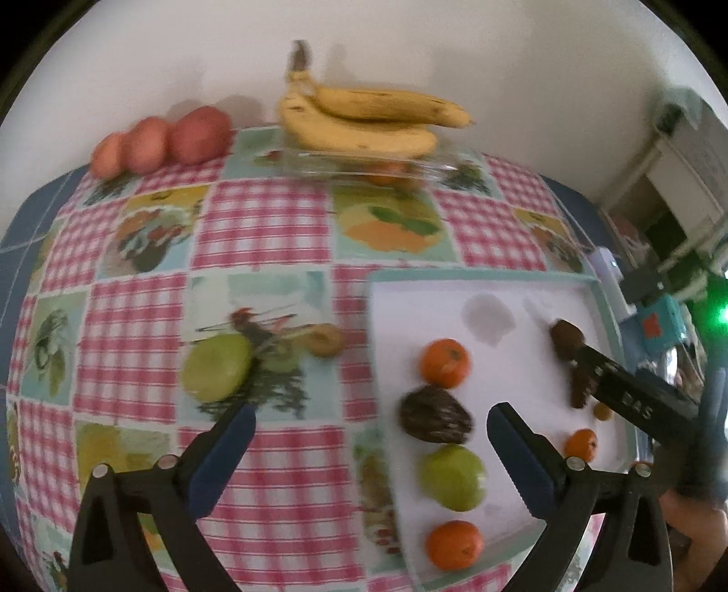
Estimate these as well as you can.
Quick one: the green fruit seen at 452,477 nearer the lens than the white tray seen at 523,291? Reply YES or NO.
YES
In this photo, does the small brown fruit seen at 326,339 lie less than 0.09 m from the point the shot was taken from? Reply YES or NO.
NO
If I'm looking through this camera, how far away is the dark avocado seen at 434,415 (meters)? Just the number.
0.16
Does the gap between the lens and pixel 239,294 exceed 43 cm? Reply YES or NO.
NO
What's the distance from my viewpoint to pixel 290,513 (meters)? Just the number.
0.15
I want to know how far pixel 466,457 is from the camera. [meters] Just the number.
0.15
